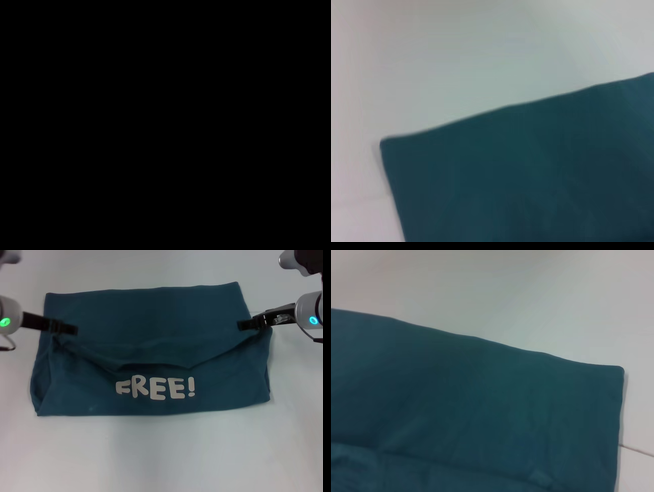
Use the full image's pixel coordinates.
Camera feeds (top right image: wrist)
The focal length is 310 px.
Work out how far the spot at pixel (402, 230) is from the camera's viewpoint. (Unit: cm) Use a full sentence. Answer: The distance between the lens and the spot at pixel (402, 230) is 28.0 cm.
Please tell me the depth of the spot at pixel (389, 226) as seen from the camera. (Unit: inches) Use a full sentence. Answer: The spot at pixel (389, 226) is at a depth of 11.1 in.
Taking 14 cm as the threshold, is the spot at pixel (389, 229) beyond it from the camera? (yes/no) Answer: yes
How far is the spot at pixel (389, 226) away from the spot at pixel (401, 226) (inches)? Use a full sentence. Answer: The straight-line distance between the spot at pixel (389, 226) and the spot at pixel (401, 226) is 0.4 in.
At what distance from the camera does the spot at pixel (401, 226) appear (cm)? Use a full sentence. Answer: The spot at pixel (401, 226) lies at roughly 28.2 cm from the camera.
